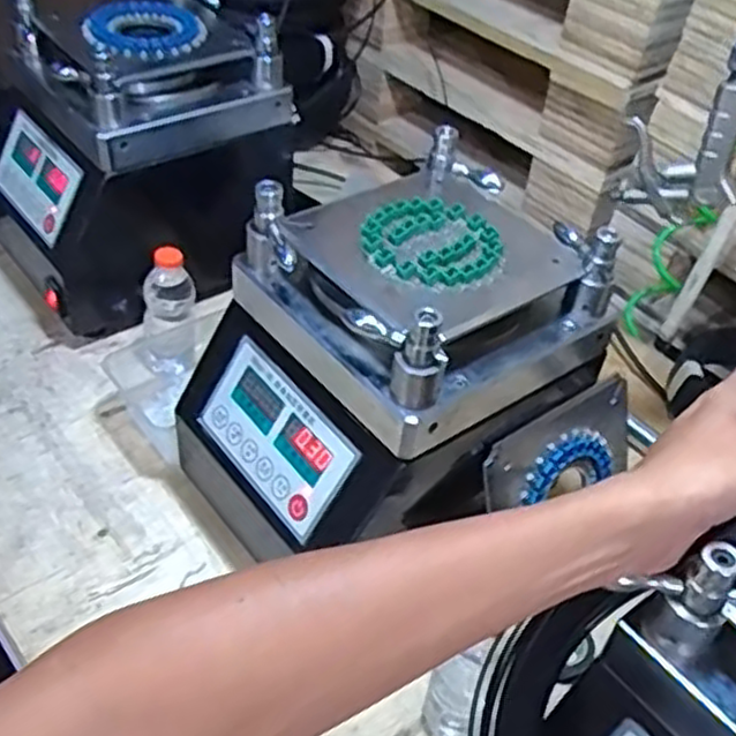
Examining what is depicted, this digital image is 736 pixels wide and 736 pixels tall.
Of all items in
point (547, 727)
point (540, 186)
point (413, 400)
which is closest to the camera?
point (547, 727)

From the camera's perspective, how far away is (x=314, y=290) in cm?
61.0

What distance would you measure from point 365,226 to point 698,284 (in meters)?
0.506

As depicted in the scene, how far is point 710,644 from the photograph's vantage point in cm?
40.4

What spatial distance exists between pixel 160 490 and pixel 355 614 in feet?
1.589

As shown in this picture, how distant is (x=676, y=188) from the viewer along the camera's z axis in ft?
2.187

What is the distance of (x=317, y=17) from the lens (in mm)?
1195

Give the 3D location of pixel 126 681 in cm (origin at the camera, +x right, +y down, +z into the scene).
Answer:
(-8.6, 11.2, 28.3)

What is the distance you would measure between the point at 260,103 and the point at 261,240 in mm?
316

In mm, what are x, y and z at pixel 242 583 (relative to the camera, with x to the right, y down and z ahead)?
(-50, 86, 318)

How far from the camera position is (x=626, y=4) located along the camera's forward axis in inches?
39.55

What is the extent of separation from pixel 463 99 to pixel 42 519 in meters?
0.870

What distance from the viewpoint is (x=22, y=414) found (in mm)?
832

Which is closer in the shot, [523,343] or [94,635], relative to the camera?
[94,635]

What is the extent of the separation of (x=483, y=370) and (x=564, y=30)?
2.206 ft

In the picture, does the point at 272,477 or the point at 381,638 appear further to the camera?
the point at 272,477

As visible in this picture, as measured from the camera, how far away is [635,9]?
1.001m

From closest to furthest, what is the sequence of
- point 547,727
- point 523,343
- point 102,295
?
point 547,727 < point 523,343 < point 102,295

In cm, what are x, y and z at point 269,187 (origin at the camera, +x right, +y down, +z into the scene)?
(-7.1, -12.7, 59.9)

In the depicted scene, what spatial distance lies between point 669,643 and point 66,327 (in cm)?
71.9

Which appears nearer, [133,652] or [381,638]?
[133,652]

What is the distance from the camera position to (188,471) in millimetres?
788

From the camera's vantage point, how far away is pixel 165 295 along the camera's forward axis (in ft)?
2.776
